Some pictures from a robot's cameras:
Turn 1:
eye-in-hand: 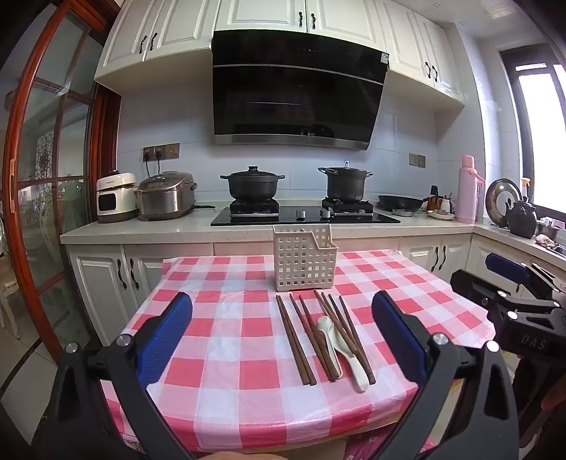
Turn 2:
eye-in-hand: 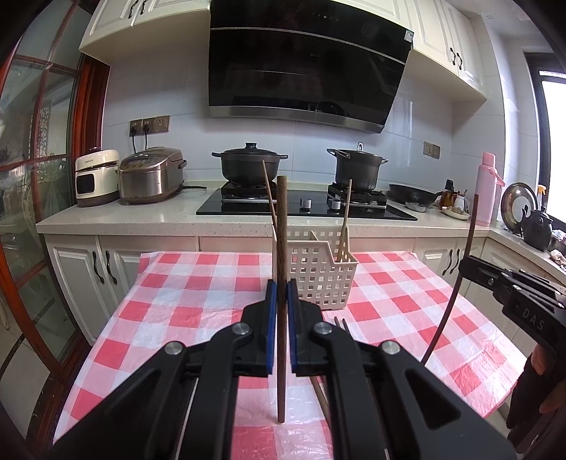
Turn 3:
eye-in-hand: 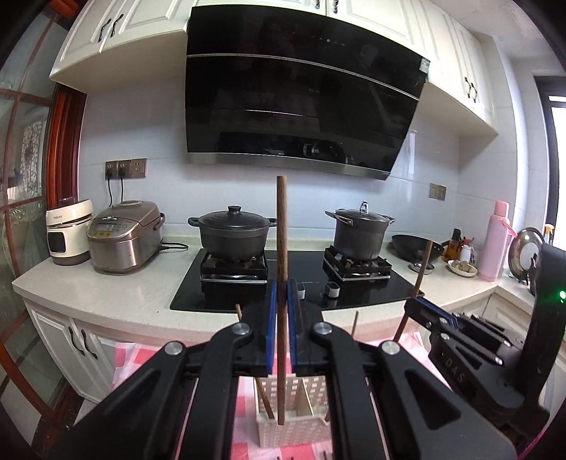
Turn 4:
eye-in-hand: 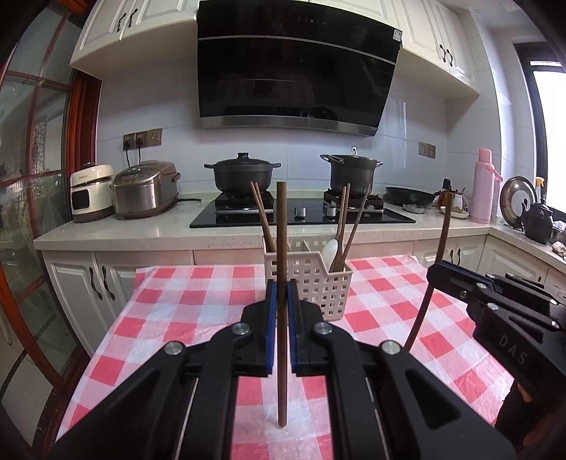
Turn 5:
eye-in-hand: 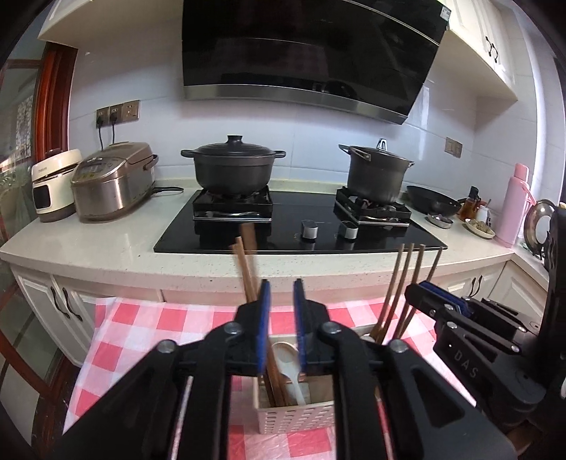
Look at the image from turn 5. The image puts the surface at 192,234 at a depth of 47.6 cm.
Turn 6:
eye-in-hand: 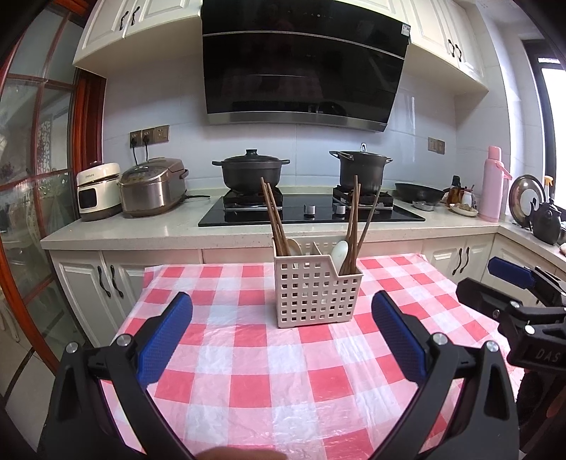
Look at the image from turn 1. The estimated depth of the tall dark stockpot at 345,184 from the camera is 97.1 cm.
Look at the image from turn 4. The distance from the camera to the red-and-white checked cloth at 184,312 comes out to 39.1 cm.
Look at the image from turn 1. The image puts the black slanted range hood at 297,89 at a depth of 92.7 cm.
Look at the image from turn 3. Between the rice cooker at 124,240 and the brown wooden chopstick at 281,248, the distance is 66.3 cm.
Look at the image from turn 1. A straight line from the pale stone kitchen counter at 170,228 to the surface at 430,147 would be 182.3 cm long.
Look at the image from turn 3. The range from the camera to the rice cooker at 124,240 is 56.7 cm.
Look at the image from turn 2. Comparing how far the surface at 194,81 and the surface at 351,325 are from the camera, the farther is the surface at 194,81.
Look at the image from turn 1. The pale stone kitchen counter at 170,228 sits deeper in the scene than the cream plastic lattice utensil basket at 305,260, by 24.5 cm.
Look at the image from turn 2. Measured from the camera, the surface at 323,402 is 21.0 cm away.
